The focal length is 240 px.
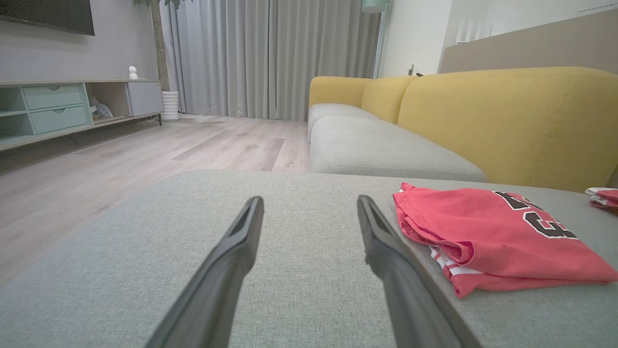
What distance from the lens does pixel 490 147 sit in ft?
2.65

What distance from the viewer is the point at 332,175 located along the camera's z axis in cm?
50.1

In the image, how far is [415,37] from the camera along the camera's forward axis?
2.16m

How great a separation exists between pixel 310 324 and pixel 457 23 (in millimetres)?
2199

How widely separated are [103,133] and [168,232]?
272.9 cm

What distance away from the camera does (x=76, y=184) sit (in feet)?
3.99

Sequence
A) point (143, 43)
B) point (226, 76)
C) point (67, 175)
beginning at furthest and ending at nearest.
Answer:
point (226, 76), point (143, 43), point (67, 175)

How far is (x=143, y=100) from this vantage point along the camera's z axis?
2.37 m

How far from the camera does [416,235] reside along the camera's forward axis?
0.28 metres

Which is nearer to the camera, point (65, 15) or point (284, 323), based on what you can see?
point (284, 323)

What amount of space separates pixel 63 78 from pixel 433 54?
2966 mm

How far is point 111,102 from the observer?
2170mm

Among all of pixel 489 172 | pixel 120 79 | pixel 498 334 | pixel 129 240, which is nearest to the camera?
pixel 498 334

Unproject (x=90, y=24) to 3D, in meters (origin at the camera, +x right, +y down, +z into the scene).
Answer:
(-1.879, -1.373, 1.891)

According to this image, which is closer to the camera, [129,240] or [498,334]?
[498,334]

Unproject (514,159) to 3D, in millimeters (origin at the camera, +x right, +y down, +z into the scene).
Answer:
(642, -77, 716)

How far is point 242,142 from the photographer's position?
7.265 ft

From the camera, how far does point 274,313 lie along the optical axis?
200mm

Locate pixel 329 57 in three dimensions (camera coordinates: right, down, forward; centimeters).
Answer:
(29.2, -185.8, 342.9)

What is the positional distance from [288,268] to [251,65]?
379.0cm

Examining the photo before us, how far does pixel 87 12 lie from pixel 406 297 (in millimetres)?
3002

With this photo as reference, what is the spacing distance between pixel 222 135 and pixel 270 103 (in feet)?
4.71

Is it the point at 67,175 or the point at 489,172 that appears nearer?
the point at 489,172
